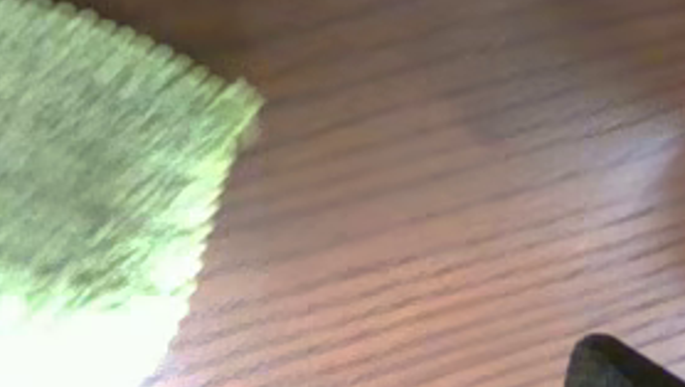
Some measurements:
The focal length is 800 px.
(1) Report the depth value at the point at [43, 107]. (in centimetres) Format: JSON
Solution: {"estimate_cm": 9.3}
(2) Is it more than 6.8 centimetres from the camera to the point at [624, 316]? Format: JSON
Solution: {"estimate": true}
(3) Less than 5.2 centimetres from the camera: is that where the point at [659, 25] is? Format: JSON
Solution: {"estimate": false}
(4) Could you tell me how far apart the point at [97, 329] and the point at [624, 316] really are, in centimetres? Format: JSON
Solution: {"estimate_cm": 9.2}
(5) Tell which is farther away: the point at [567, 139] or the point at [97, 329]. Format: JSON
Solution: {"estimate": "point at [567, 139]"}
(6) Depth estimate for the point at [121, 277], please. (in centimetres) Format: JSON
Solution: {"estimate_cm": 10.4}
